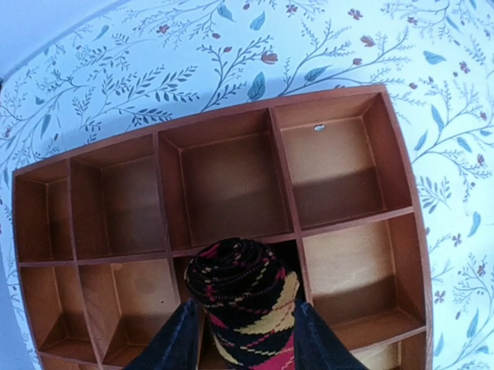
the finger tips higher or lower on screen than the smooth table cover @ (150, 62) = lower
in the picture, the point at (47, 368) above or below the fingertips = below
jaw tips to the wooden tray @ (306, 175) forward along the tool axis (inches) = 5
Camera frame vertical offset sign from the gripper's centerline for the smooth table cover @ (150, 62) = up
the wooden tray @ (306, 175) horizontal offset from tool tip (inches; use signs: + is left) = -2
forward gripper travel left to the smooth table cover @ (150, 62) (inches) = 8
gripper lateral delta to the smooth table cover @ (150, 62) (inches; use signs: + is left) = 4
